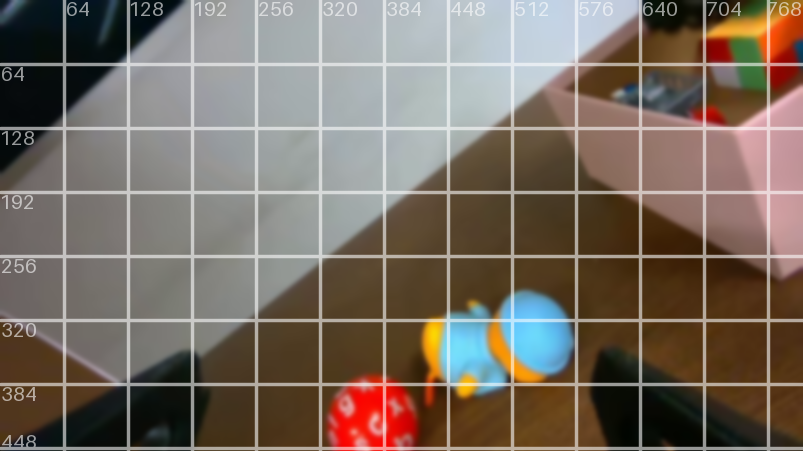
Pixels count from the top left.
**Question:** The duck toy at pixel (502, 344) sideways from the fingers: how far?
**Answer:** right by 64 mm

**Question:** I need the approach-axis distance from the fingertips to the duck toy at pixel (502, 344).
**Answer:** ~130 mm

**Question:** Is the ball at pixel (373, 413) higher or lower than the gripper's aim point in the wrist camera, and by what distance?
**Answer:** down by 154 mm

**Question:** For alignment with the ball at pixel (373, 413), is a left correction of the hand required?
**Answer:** yes

